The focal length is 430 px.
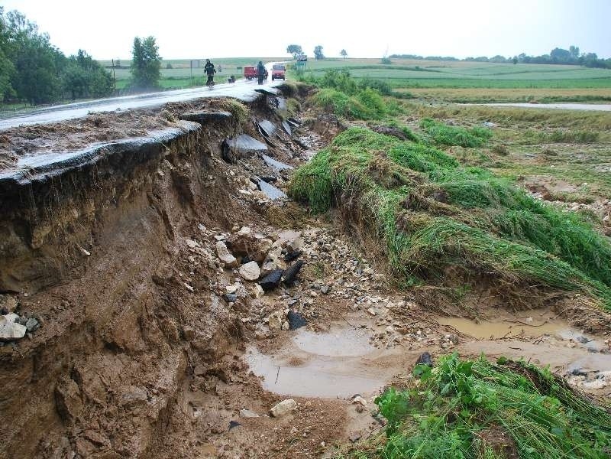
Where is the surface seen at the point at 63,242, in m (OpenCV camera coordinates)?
(-2.00, 0.11, 3.59)

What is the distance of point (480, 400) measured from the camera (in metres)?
3.12

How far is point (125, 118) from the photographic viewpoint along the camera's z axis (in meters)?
6.38

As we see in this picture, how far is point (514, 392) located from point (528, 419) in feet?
0.91

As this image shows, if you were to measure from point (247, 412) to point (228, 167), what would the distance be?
547cm

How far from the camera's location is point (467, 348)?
4996mm

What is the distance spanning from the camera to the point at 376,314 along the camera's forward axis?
5707 millimetres

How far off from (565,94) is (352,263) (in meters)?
40.6

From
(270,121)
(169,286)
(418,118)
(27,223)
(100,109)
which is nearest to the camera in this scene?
(27,223)

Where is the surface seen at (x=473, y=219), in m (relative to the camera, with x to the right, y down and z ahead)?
(2.61, -0.15, 6.73)

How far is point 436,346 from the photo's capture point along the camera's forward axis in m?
5.07

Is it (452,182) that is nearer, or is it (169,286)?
(169,286)

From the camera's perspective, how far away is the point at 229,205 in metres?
7.54

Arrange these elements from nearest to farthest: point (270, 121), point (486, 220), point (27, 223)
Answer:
point (27, 223) → point (486, 220) → point (270, 121)

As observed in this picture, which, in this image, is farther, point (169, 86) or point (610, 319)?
point (169, 86)

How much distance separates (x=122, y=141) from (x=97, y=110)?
189 inches

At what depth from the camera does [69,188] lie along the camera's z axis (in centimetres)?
371

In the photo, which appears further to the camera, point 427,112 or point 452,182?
point 427,112

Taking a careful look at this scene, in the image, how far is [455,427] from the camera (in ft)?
9.97

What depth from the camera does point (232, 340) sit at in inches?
198

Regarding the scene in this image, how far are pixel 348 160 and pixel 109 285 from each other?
19.5 feet

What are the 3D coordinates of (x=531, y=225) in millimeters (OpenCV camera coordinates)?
(3622, -67, 6973)

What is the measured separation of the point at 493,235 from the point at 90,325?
5.45 metres
